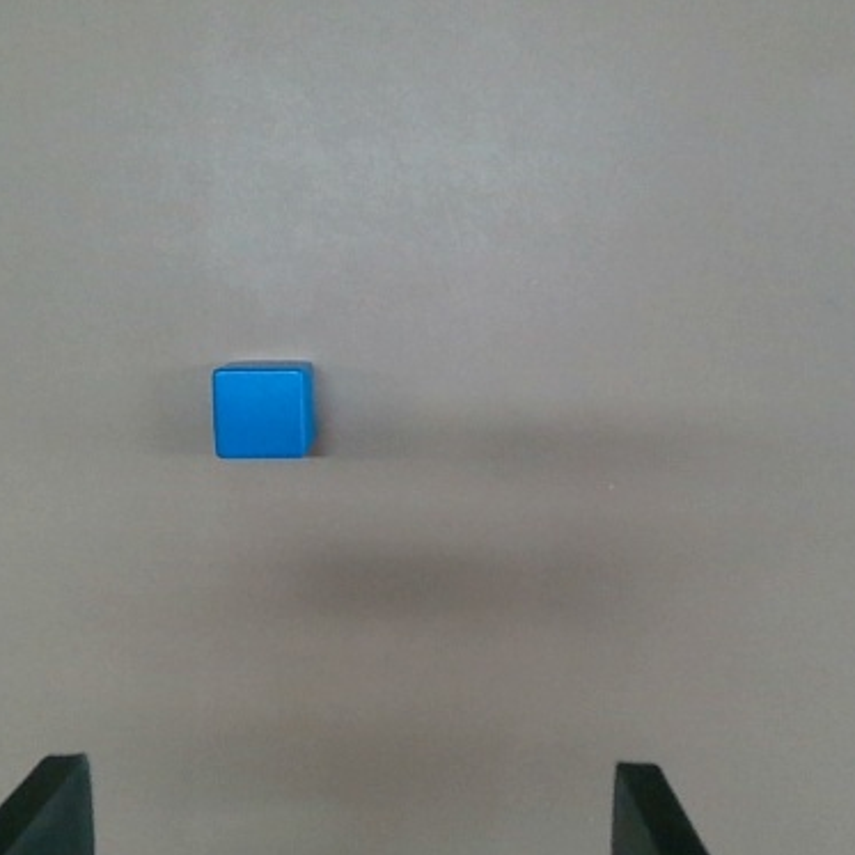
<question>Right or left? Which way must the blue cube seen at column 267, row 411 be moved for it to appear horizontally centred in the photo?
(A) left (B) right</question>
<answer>(B)</answer>
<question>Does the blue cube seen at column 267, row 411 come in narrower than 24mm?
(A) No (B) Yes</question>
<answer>(A)</answer>
